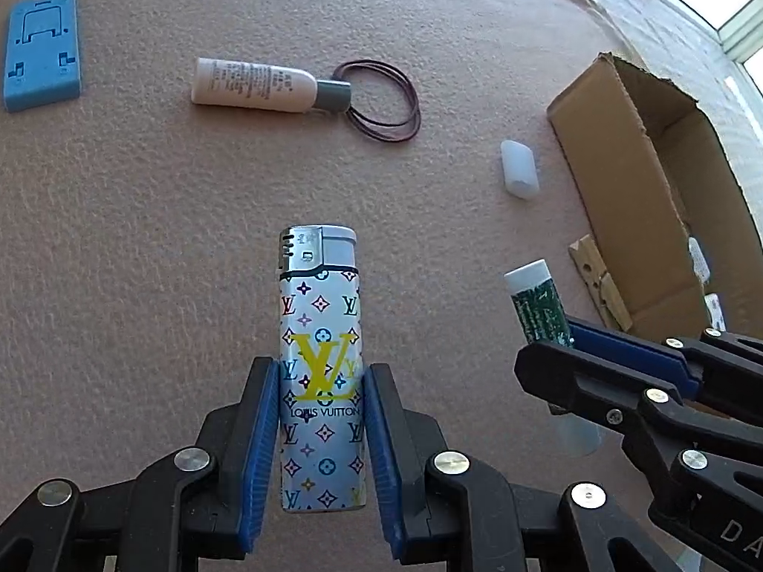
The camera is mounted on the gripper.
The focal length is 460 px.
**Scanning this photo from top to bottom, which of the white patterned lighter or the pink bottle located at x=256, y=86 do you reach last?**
The white patterned lighter

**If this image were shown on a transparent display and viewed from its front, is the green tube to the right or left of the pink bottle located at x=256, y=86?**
Right

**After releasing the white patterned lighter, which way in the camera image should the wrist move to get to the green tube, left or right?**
Right

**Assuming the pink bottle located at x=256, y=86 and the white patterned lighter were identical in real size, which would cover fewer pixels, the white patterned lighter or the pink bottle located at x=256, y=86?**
The pink bottle

